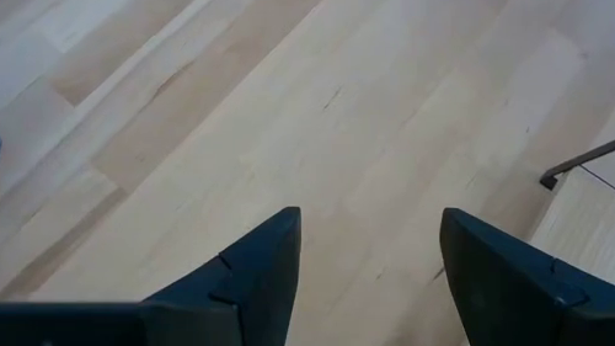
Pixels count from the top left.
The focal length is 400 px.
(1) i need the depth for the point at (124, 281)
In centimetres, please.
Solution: Approximately 33 centimetres
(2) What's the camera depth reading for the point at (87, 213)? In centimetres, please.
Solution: Approximately 34 centimetres
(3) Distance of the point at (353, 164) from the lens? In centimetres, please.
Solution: Approximately 35 centimetres
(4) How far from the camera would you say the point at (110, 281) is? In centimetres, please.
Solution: Approximately 33 centimetres
